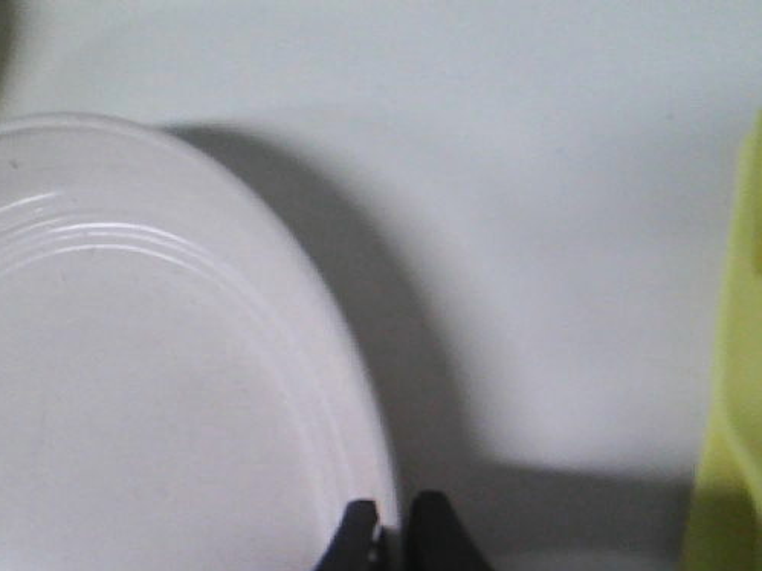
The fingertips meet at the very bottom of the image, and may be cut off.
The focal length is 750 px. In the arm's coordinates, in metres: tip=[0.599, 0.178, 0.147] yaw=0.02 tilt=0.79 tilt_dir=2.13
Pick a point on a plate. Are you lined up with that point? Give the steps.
Plate: pixel (147, 435)
Spot straight below the gripper: (411, 555)
Offset right in the picture ≈ -0.064 m
Offset up in the picture ≈ 0.027 m
Picture right, in the arm's axes = (cos(yaw), sin(yaw)) = (cos(0.02), sin(0.02)) = (1.000, 0.020)
Picture up, in the arm's axes = (-sin(yaw), cos(yaw)) = (-0.020, 1.000)
Move = offset right · picture right + offset up · picture up = -0.064 · (1.000, 0.020) + 0.027 · (-0.020, 1.000) = (-0.065, 0.026) m
Target = tip + move = (0.599, 0.178) + (-0.065, 0.026) = (0.534, 0.204) m
Distance to move = √((-0.065)² + 0.026²) = 0.070 m
Lined up (within 0.02 m)? 0.070 ≥ 0.02, so no
